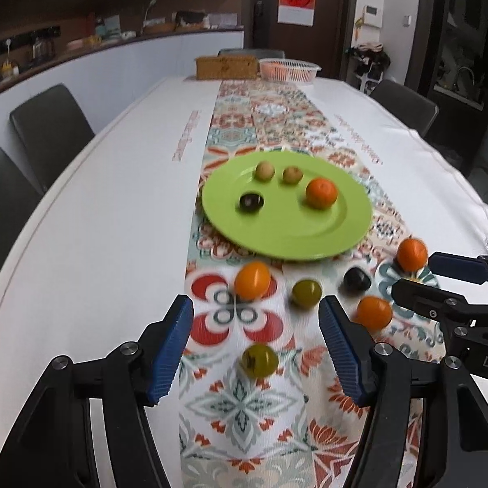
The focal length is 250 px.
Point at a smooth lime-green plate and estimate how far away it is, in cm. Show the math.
Location: (287, 229)
Edges: (203, 189), (370, 221)
Size in the image = sqrt((370 - 203)^2 + (221 - 189)^2) = 170 px
Real size ≈ 21.2 cm
Distance from the camera = focal length * real size / size in the image = 250 * 21.2 / 170 = 31.2 cm
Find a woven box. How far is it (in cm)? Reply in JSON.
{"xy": [212, 68], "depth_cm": 85.3}
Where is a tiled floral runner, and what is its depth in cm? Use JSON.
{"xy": [289, 430], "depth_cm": 14.9}
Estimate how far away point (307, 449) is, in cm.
13.6
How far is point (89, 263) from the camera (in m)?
0.248
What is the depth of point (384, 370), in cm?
6.4
